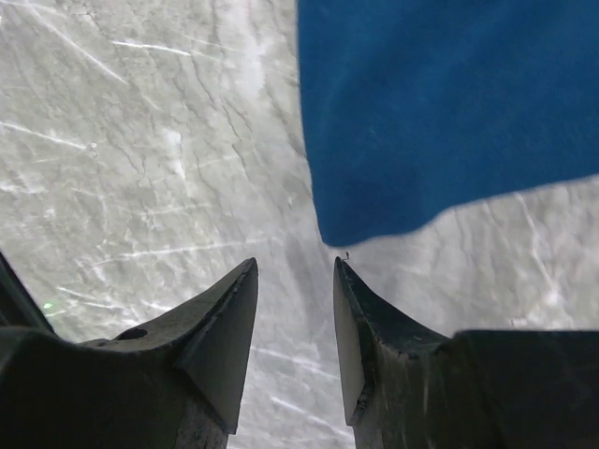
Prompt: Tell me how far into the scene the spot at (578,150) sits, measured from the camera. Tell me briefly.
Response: 13 centimeters, roughly.

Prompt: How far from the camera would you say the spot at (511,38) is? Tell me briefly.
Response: 12 centimeters or so.

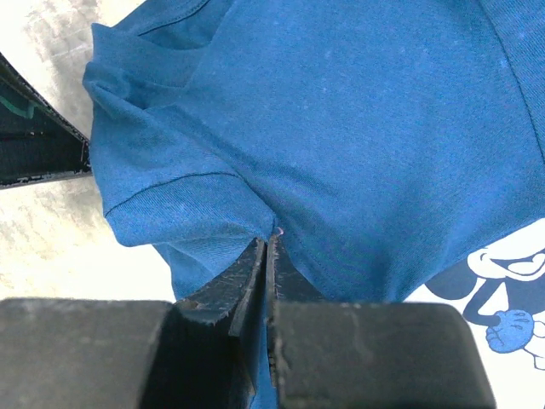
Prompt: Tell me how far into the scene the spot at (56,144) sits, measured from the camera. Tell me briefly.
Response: 18 centimeters, roughly.

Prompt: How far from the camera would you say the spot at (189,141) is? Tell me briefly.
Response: 17 centimeters or so.

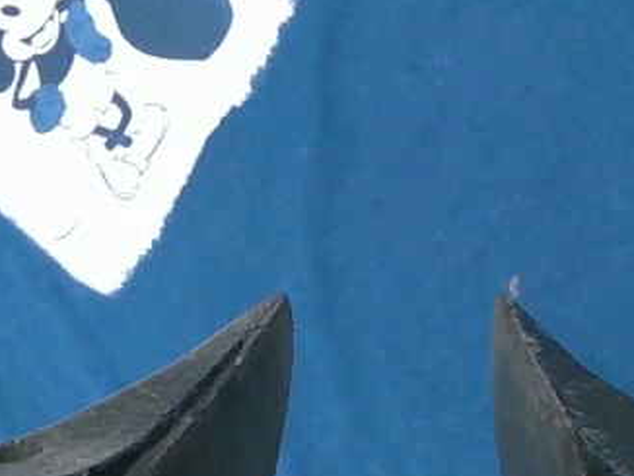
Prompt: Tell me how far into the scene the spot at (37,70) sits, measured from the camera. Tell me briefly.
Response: 38 centimeters, roughly.

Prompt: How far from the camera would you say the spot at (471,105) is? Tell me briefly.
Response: 28 centimeters or so.

